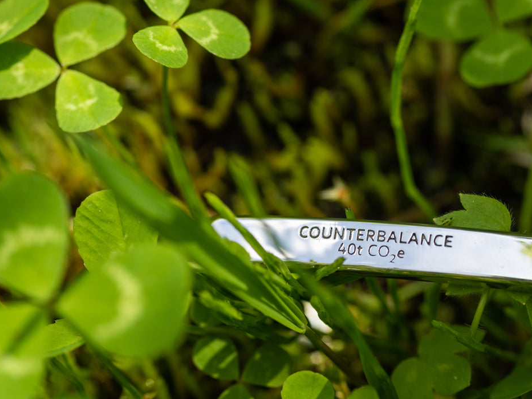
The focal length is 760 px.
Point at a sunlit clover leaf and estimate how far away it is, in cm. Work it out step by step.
Position in the image: (133, 302)
Endpoints: (70, 322), (190, 280)
Apparent span = sqrt((190 - 70)**2 + (322 - 280)**2) = 127 px
Real span ~ 1.2 cm
Distance = focal length * real span / apparent span = 760 * 1.2 / 127 = 7.2 cm
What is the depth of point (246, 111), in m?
0.15
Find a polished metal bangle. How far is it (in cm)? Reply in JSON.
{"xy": [430, 253], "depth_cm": 9.3}
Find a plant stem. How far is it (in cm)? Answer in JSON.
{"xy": [398, 107], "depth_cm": 11.1}
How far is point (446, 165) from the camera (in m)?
0.15
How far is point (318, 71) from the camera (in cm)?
15.2
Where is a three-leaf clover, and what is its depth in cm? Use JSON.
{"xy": [44, 69], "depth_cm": 10.8}
